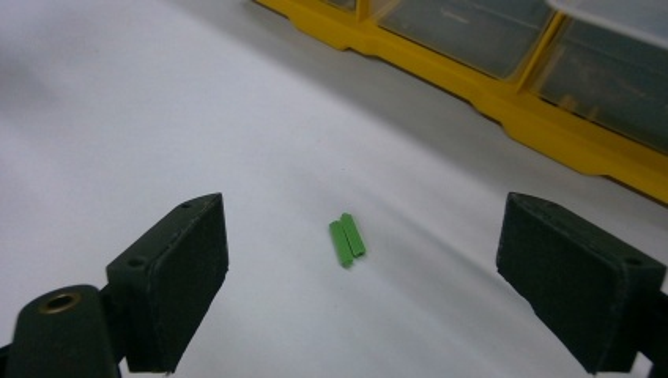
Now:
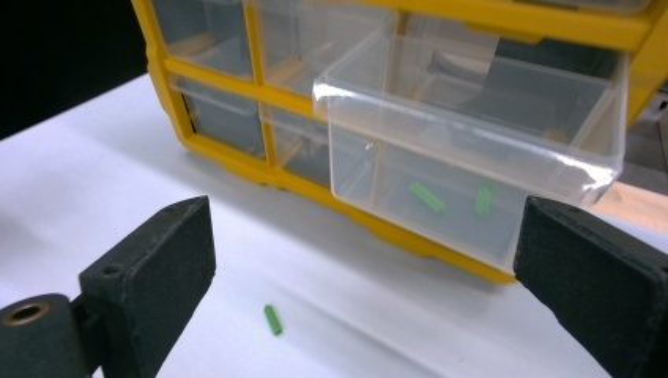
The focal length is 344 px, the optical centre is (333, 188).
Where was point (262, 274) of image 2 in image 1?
[339, 170]
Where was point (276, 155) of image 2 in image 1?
[371, 3]
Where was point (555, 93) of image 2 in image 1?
out of view
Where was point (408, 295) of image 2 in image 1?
hidden
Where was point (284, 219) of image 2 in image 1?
[373, 99]
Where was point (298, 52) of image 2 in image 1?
out of view
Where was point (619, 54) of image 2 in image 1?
out of view
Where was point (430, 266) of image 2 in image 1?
[600, 192]
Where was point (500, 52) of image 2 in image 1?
out of view
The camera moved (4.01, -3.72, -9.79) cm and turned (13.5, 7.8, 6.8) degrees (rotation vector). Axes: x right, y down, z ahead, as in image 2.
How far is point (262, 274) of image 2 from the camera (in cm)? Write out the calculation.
In image 1: (339, 170)
Lens distortion: small
With the camera's turn undone = (339, 170) rotated by (-13.5, -7.8, -6.8) degrees = (294, 254)
Disparity in x = 294 - 262 = 32 px
Pixels from centre = 294 - 333 = -39 px
Depth = (focal length * move right - pixels from centre * move ahead) / disparity = (344 * 4.01 - (-39) * (-9.79)) / 32 = (1379.44 - 381.81) / 32 = 997.63 / 32 = 31.2 cm
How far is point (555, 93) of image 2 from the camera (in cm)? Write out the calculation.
In image 1: out of view, so can't triangulate
Depth ≈ 16.8 cm
